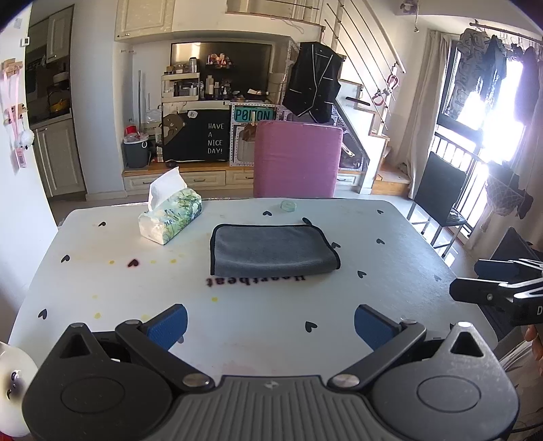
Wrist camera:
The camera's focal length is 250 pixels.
Give me the range from the camera to pixel (x=301, y=165). I'd estimate 201 cm.
What's the distance to pixel (x=338, y=369) from the camera position? Around 39 cm.
Compare the depth of pixel (x=323, y=184) and pixel (x=330, y=280); which is closer to the camera? Closer: pixel (x=330, y=280)
Looking at this photo, what's the depth of pixel (x=233, y=108)? Maybe 183 cm.
the depth at pixel (x=255, y=177)? 204 cm or so.
At what distance from the camera does pixel (x=474, y=207) appear? Estimated at 202 cm.
